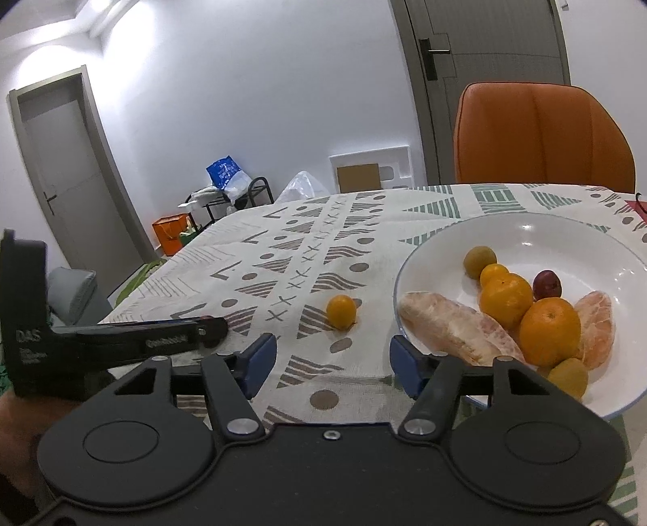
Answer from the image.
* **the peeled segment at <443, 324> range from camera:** 16.4 cm
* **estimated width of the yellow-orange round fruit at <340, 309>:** 2.3 cm
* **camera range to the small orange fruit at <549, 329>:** 13.4 cm
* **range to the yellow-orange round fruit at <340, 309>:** 22.8 cm
